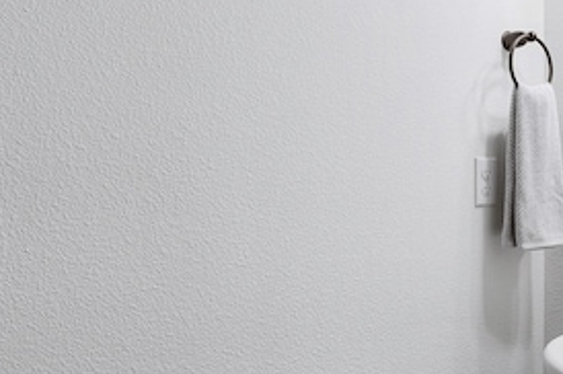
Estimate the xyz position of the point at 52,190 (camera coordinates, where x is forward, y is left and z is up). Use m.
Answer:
(1.02, 0.34, 0.00)

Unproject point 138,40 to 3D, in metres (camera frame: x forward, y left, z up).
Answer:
(1.08, 0.23, 0.25)

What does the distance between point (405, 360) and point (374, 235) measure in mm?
302

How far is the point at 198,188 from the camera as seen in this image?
1.13 meters

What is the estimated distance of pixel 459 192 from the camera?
1442 millimetres

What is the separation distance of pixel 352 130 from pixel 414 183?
208 millimetres

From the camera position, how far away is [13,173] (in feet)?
3.27

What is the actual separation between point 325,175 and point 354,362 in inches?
15.8

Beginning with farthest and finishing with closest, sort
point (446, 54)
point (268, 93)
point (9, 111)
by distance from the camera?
point (446, 54), point (268, 93), point (9, 111)

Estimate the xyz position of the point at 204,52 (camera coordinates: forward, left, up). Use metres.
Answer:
(1.13, 0.13, 0.24)

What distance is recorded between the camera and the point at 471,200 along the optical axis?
4.79 feet

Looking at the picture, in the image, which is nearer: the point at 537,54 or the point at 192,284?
the point at 192,284

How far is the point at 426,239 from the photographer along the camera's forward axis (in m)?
1.40

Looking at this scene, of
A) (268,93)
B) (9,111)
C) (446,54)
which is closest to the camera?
(9,111)

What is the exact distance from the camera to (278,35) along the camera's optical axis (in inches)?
47.2

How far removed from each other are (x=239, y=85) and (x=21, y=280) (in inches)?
18.7

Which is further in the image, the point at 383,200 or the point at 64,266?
the point at 383,200

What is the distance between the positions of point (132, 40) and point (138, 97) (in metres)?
0.10

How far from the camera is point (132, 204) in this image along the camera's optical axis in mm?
1079

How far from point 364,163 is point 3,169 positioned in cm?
66

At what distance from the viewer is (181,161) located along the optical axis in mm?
1117

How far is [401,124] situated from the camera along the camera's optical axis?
1.35 metres
